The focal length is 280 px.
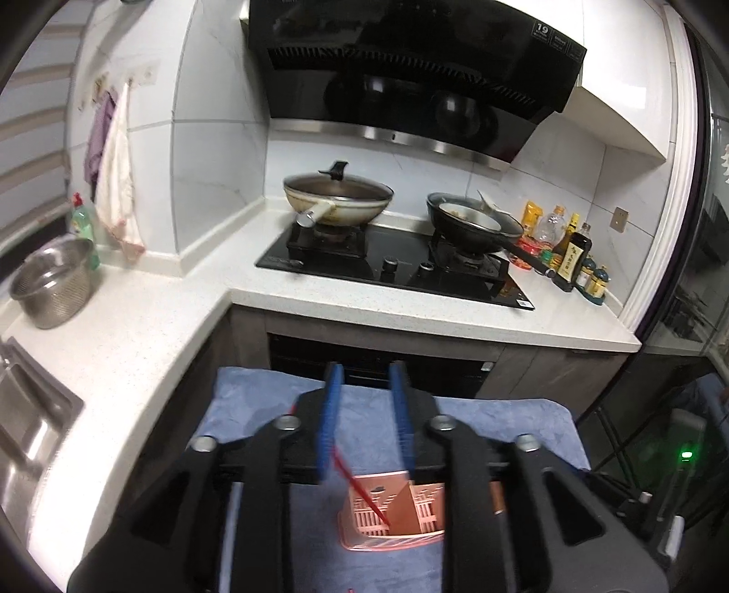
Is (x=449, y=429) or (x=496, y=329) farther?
(x=496, y=329)

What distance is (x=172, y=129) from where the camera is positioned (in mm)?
390

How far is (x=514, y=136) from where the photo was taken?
0.74m

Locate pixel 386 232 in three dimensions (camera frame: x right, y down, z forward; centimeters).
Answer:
(7.5, -23.0, 99.2)

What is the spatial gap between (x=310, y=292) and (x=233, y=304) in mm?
188

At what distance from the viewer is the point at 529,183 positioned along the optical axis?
3.125 feet

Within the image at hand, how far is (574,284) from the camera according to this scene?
2.817 ft

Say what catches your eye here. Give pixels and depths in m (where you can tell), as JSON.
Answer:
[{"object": "sink", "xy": [28, 424]}, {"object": "blue cloth", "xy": [501, 424], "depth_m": 0.428}, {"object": "black hob", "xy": [392, 269], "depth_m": 0.700}, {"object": "thin red stick", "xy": [358, 486], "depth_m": 0.198}, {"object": "white L-shaped counter", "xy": [151, 329], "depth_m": 0.405}, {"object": "pink slotted utensil holder", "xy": [394, 513], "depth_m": 0.247}]

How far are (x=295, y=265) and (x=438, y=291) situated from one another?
363 mm

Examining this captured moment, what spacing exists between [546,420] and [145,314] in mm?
833

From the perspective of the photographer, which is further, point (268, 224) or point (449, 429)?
point (268, 224)

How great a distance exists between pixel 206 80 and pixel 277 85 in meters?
0.33

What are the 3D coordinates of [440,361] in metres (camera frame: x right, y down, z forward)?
(0.190, 0.166, 0.679)

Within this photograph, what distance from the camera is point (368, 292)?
2.092 feet

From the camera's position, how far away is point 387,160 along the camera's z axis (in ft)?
3.13

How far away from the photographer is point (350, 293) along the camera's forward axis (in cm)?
61.8

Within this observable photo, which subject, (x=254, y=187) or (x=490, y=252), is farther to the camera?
(x=254, y=187)

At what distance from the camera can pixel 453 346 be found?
645 millimetres
